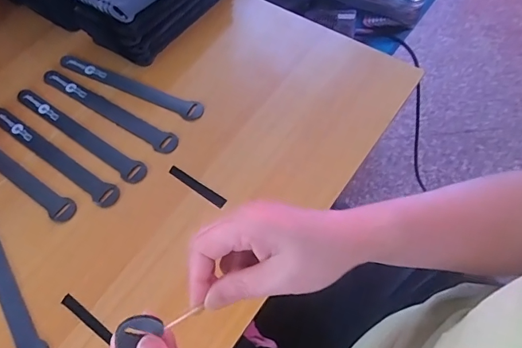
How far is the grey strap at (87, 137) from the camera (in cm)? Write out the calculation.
Edge pixels: (17, 96), (144, 178)
Real span ≈ 17.0 cm
Apparent span = √((144 − 17)² + (178 − 96)²) = 151 px
Focal length ≈ 410 px
Distance from the camera = focal length × real span / apparent span = 410 × 17.0 / 151 = 46.2 cm
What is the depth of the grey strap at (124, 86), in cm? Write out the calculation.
Edge pixels: (60, 62), (203, 115)
Real span ≈ 18.2 cm
Apparent span = √((203 − 60)² + (115 − 62)²) = 153 px
Distance from the camera = focal length × real span / apparent span = 410 × 18.2 / 153 = 48.8 cm
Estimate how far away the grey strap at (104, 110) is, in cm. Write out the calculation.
Edge pixels: (43, 77), (175, 149)
Real span ≈ 17.3 cm
Apparent span = √((175 − 43)² + (149 − 77)²) = 150 px
Distance from the camera = focal length × real span / apparent span = 410 × 17.3 / 150 = 47.3 cm
